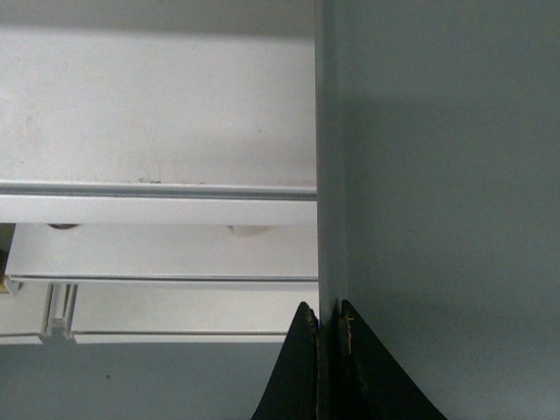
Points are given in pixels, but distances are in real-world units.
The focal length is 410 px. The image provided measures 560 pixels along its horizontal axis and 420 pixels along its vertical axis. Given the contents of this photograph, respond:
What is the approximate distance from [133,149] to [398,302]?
231mm

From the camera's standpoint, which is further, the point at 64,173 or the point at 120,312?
the point at 120,312

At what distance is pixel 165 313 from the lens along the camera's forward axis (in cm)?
77.6

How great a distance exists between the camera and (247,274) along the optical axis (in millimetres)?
560

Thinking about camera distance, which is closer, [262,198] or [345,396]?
[345,396]

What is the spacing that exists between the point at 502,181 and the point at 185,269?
19.27 inches

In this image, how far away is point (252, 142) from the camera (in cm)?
28.9

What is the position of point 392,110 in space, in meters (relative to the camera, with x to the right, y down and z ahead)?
(0.033, -0.029, 0.122)

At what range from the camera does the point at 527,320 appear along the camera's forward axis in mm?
106

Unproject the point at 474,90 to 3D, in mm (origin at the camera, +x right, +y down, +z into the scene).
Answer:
(61, -38, 128)

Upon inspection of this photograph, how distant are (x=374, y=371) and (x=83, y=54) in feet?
1.068

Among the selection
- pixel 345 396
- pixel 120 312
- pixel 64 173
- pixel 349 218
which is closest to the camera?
pixel 345 396

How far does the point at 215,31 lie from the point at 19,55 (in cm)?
14.6

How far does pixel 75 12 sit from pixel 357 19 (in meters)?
0.286

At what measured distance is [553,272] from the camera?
0.367 feet

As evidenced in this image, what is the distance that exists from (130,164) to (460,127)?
219 millimetres

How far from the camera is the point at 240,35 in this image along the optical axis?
326 mm

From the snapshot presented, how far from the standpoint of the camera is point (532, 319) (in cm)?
10.6

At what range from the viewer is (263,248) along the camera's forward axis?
570 millimetres

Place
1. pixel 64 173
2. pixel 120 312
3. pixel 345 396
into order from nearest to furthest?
1. pixel 345 396
2. pixel 64 173
3. pixel 120 312

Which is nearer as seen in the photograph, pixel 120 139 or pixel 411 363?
pixel 411 363

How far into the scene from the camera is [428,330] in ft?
0.335

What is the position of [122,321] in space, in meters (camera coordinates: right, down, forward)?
(-0.296, 0.211, 0.768)
